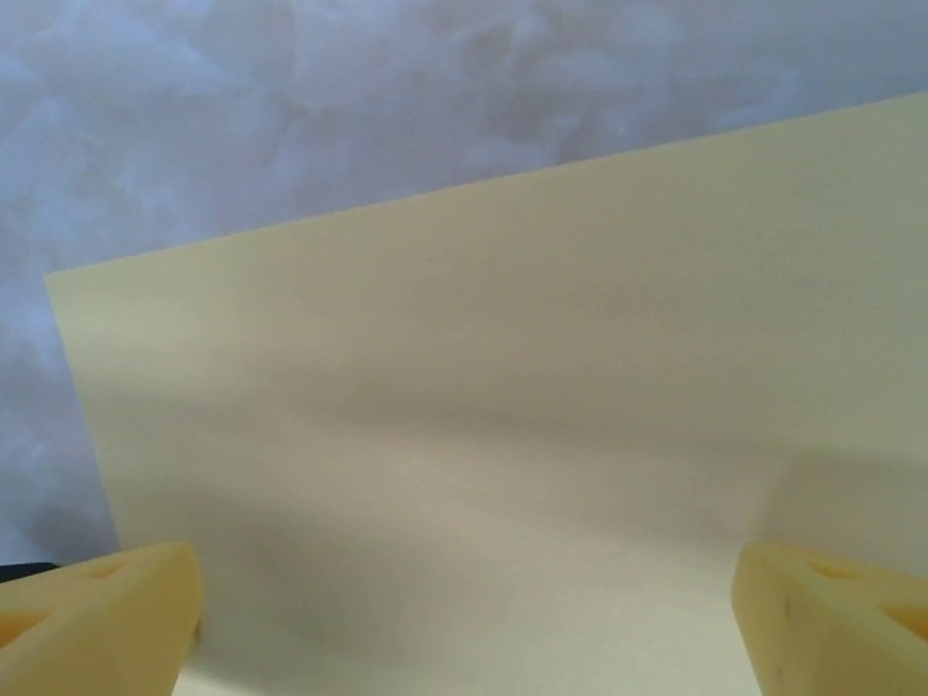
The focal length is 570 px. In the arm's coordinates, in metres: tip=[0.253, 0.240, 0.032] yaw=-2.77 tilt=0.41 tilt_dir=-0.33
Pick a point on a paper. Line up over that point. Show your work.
Paper: pixel (395, 409)
Where the gripper would land: (506, 504)
Offset right in the image ≈ -0.024 m
Offset up in the image ≈ 0.019 m
Image right, in the arm's axes = (cos(yaw), sin(yaw)) = (cos(-2.77), sin(-2.77)) = (-0.932, -0.363)
Image up, in the arm's axes = (-sin(yaw), cos(yaw)) = (0.363, -0.932)
Move = offset right · image right + offset up · image up = -0.024 · (-0.932, -0.363) + 0.019 · (0.363, -0.932) = (0.029, -0.009) m
Target = tip + move = (0.253, 0.240) + (0.029, -0.009) = (0.282, 0.231) m
Distance to move = √(0.029² + (-0.009)²) = 0.030 m
Lined up to begin with (within 0.02 m)? 0.030 ≥ 0.02, so no
